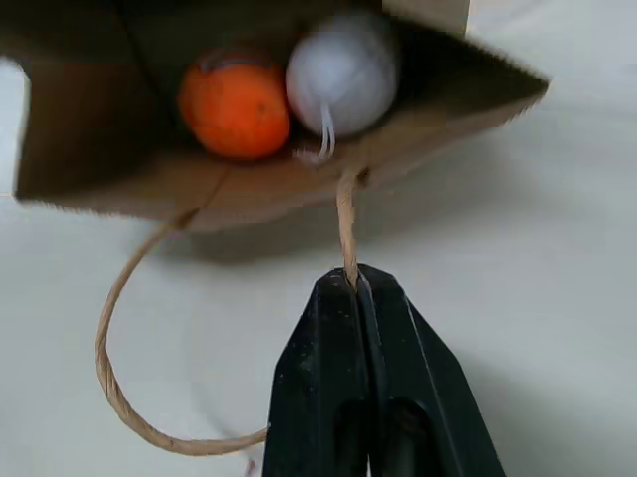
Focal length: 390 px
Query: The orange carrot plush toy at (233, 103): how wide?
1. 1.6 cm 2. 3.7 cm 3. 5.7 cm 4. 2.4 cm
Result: 3. 5.7 cm
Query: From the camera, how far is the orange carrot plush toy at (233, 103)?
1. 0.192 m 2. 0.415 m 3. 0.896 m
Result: 1. 0.192 m
